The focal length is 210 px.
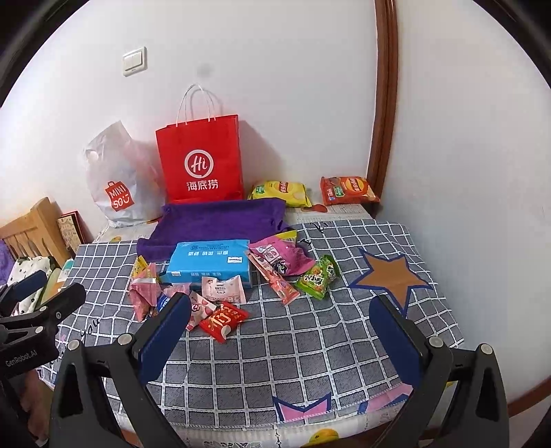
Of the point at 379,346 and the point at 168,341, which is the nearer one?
the point at 168,341

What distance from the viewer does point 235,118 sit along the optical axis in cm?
47.6

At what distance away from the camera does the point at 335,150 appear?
66.6 cm

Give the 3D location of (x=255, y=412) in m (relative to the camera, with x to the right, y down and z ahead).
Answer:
(-0.034, 0.235, 0.206)

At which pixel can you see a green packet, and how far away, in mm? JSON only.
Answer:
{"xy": [319, 277], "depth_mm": 360}

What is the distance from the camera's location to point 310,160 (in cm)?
67.9

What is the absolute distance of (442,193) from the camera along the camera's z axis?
1.345 ft

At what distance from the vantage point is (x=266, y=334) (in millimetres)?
302

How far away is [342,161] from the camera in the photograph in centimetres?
69.4

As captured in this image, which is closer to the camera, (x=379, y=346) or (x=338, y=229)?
(x=379, y=346)

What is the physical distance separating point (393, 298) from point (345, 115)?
0.566 metres

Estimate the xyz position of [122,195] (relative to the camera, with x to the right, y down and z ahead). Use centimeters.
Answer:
(-47.3, -11.6, 49.9)

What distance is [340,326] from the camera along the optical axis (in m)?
0.306

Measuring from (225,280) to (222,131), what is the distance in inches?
14.54

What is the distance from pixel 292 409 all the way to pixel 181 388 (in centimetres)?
16.0

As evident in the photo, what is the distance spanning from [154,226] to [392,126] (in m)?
0.819

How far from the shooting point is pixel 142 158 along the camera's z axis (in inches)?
19.89

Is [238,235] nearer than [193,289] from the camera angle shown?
No
